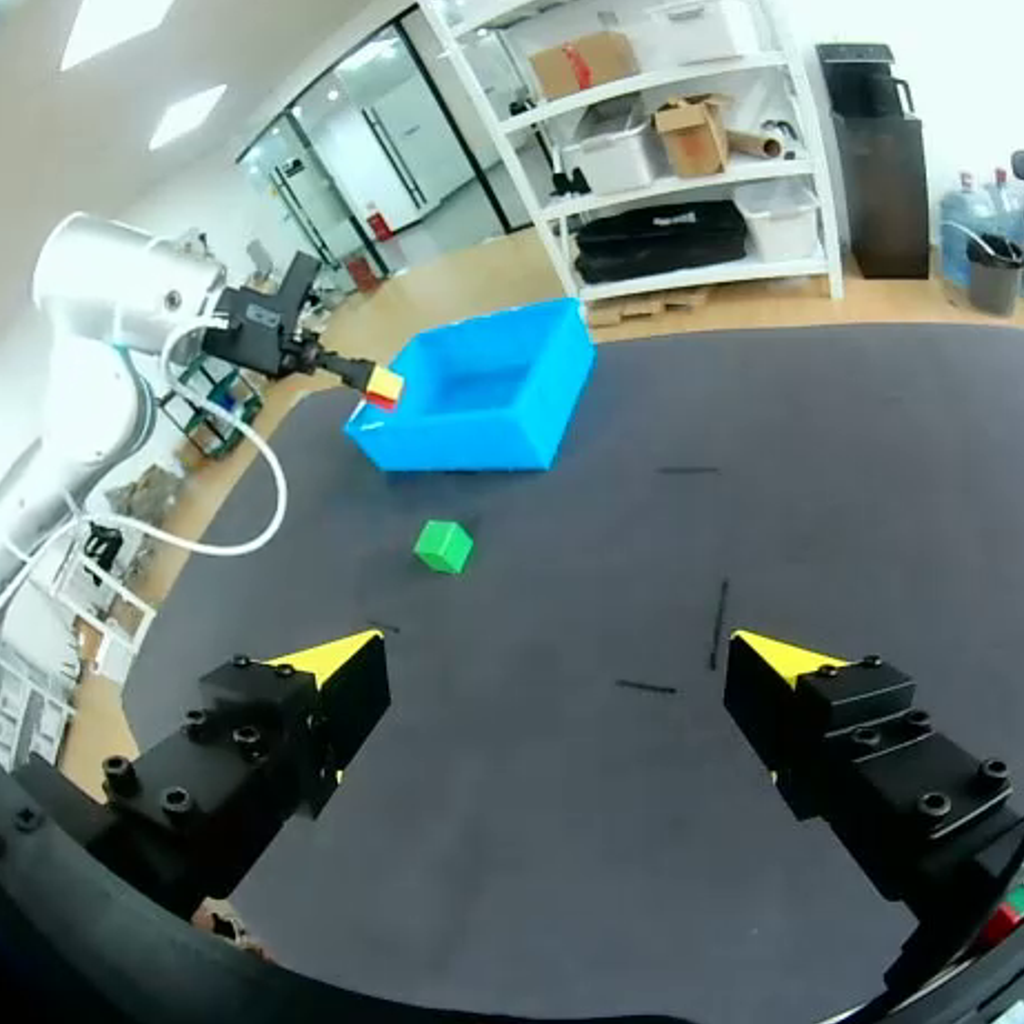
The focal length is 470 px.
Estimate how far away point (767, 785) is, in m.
0.189
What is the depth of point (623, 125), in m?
1.305
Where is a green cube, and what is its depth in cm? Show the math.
Pixel: (445, 543)
Edges: (418, 533), (470, 559)
Size in the image = sqrt((470 - 418)^2 + (559 - 533)^2) = 58 px
Actual size ≈ 4.7 cm
Distance from the camera = focal length * actual size / size in the image = 470 * 4.7 / 58 = 38.1 cm
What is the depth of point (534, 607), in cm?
31.9
